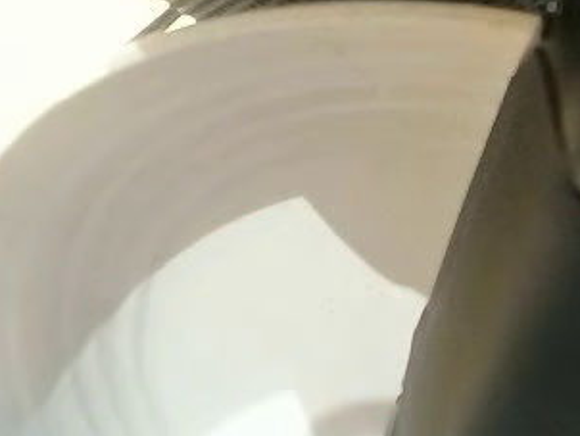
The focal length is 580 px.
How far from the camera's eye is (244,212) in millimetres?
128

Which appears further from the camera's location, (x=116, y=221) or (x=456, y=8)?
(x=116, y=221)

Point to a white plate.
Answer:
[168,346]

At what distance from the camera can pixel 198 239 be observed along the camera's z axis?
0.13 metres

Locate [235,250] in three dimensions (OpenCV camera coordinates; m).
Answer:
(-0.011, 0.007, 0.134)

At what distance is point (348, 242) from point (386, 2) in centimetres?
6.6

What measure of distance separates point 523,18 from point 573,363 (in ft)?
0.13

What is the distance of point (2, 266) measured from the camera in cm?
12.0

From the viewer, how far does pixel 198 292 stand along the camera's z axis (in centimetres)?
14.1

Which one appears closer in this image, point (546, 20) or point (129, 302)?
point (546, 20)

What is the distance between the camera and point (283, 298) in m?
0.14

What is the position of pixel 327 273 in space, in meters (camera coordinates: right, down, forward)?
(0.009, 0.013, 0.133)

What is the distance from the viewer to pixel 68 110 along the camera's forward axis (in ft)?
0.32

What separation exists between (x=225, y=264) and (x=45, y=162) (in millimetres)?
44

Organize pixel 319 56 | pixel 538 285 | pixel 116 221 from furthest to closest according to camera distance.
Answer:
pixel 116 221, pixel 319 56, pixel 538 285

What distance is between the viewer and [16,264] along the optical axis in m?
0.12

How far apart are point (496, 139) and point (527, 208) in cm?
1.1

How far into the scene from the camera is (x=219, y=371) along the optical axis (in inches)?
5.93
